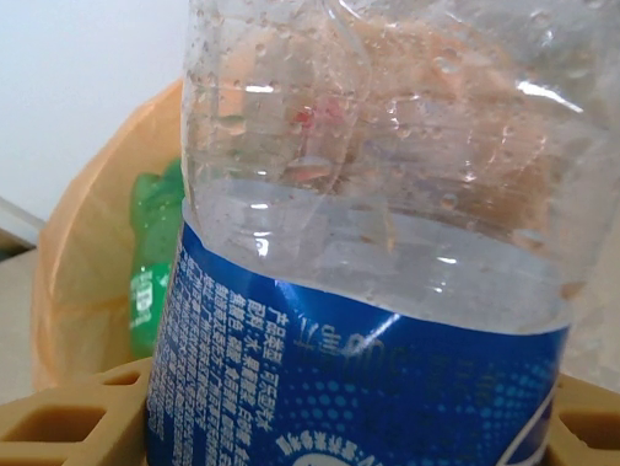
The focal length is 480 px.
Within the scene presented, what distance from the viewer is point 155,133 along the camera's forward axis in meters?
0.32

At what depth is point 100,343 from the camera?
270 millimetres

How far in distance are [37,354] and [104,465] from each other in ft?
0.64

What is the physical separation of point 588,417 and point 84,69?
594mm

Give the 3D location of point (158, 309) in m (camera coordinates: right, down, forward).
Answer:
(-0.075, 0.038, 0.246)

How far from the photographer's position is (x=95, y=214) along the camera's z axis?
299 mm

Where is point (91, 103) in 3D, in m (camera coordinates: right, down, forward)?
(-0.263, -0.156, 0.585)

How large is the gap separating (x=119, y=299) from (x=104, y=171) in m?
0.08

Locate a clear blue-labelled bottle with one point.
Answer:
(432, 160)

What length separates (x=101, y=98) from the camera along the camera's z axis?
1.903ft

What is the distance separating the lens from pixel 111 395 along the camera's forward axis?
0.254 feet

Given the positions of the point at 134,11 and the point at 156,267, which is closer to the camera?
the point at 156,267

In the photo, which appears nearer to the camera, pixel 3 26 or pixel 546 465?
pixel 546 465

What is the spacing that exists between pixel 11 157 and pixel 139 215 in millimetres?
489

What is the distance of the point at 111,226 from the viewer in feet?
1.01

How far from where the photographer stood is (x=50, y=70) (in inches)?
21.26

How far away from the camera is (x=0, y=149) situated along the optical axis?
63.8 centimetres

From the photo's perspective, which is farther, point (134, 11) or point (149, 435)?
point (134, 11)
